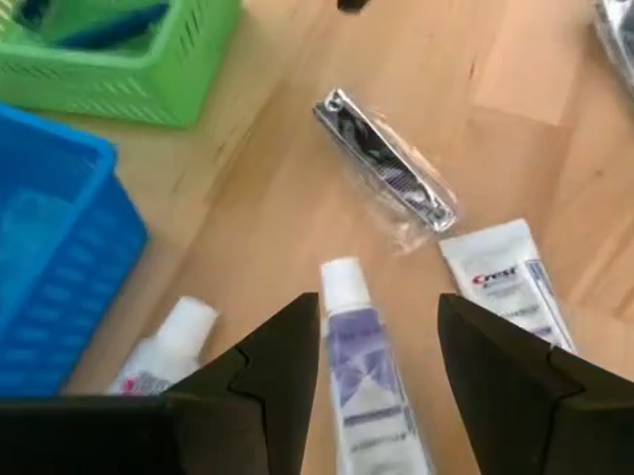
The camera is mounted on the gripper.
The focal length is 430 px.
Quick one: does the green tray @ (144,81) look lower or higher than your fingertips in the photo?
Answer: Higher.
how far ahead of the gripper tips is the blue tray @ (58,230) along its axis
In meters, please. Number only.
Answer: 0.024
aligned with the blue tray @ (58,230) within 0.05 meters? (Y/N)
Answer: N.
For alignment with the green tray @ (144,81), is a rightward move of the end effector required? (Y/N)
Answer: N.
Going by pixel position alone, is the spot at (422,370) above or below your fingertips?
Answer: Below.
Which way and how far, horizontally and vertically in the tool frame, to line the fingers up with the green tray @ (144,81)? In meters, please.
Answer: left by 0.086, up by 0.057
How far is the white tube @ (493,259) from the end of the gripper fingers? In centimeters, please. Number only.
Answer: 7.6
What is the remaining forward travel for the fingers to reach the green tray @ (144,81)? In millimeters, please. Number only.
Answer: 75
